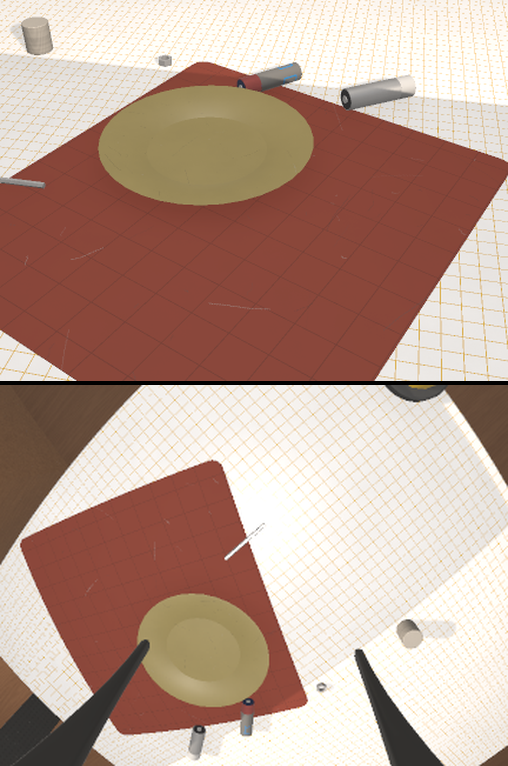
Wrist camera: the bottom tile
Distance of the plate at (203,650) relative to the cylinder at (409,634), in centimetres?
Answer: 26.8 centimetres
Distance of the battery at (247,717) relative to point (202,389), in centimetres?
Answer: 43.8 centimetres
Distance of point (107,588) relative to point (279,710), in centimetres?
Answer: 30.0 centimetres
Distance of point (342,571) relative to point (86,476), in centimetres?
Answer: 34.6 centimetres
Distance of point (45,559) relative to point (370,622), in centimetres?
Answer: 46.0 centimetres
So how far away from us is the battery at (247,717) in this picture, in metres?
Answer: 0.494 metres
